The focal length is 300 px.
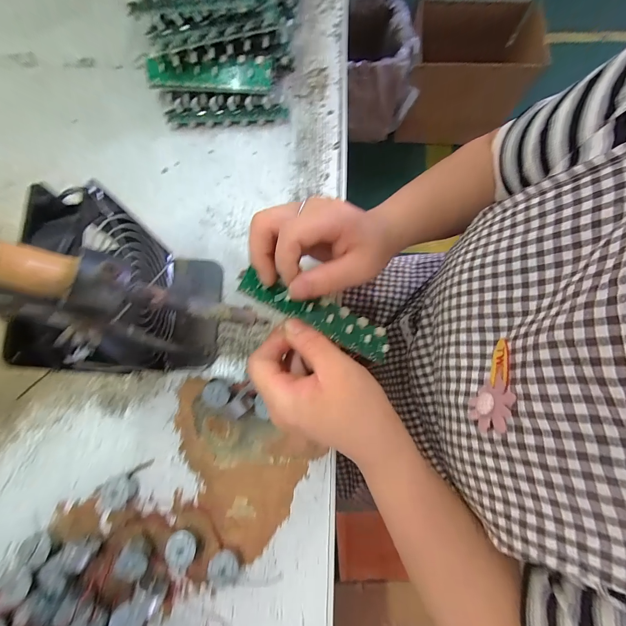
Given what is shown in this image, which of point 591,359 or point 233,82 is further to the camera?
point 233,82

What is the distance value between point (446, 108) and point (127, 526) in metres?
1.311

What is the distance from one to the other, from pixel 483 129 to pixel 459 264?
49.65 inches

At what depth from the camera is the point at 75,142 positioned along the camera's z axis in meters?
0.332

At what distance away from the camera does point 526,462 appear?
183 mm

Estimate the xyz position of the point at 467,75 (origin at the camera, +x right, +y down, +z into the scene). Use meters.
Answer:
(0.488, -0.749, 0.952)

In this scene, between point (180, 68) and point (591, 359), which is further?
point (180, 68)

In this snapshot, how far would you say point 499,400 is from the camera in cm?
19.5

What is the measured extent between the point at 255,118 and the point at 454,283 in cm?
28.3

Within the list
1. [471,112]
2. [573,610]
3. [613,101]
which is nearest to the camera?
[573,610]

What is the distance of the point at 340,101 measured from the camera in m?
0.356

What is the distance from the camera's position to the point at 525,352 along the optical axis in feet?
0.628

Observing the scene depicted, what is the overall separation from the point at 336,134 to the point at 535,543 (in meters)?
0.392

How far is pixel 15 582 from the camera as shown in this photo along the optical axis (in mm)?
236

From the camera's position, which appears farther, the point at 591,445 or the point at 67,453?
the point at 67,453

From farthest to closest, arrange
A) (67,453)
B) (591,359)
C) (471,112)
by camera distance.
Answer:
(471,112) → (67,453) → (591,359)

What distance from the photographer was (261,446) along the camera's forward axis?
271 mm

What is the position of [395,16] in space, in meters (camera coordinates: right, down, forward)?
(0.241, -0.872, 0.887)

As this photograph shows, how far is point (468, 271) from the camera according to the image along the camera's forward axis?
250 millimetres

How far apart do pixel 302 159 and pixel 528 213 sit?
22.9 centimetres

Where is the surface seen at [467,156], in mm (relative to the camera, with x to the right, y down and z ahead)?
(162, -164, 317)

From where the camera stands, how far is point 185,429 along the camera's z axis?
271mm

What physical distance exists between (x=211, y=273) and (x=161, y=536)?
0.232m
